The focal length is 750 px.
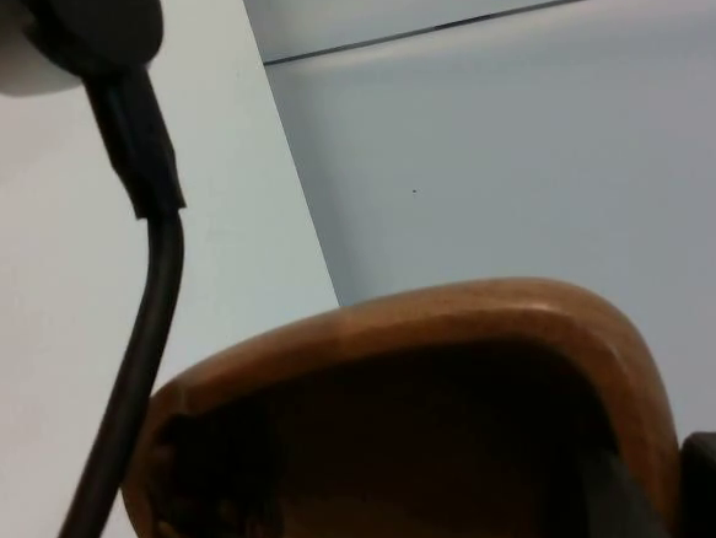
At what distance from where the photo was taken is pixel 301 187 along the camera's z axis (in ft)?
1.89

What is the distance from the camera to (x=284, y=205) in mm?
557

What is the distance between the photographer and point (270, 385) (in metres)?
0.12

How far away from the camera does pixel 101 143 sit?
0.41m

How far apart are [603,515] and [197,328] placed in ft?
1.32

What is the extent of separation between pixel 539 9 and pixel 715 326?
9.11 inches

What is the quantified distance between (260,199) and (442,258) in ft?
0.48

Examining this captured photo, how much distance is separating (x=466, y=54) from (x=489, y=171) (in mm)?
80

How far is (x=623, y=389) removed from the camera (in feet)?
0.36

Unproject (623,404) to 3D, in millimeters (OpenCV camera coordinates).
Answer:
(38, 20, 108)

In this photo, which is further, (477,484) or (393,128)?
(393,128)

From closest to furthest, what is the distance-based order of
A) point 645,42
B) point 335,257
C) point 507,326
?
point 507,326 < point 645,42 < point 335,257

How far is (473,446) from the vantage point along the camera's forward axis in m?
0.13

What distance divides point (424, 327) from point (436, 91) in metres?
0.42

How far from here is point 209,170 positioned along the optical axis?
1.597 feet

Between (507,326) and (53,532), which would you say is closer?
(507,326)

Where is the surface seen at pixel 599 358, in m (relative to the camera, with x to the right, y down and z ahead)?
(0.035, 0.013, 0.110)

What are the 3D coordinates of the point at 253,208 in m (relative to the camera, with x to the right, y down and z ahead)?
(-0.073, -0.043, 0.525)

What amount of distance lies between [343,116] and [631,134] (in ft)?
0.66

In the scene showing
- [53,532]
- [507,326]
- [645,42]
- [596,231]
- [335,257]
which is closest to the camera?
[507,326]

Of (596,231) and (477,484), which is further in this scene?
(596,231)

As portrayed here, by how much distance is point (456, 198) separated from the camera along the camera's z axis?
542 mm

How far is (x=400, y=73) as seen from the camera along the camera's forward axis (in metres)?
0.52
